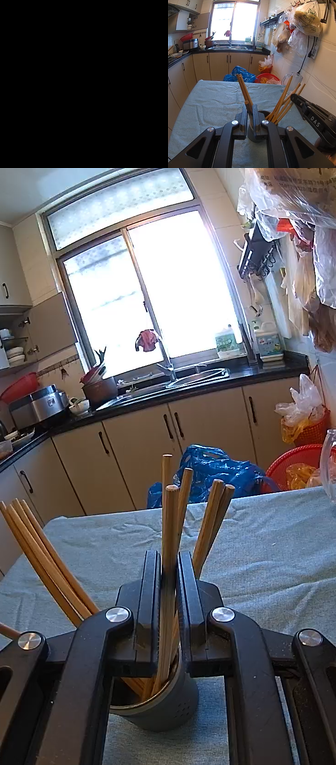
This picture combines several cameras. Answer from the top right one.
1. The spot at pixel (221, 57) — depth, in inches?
49.2 in or so.
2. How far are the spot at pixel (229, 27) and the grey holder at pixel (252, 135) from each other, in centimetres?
Straight line: 202.9 cm.
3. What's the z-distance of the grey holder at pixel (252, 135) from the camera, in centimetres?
Approximately 21.1 cm.
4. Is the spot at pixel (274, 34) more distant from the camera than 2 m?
no
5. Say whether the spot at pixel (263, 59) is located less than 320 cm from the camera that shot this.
yes
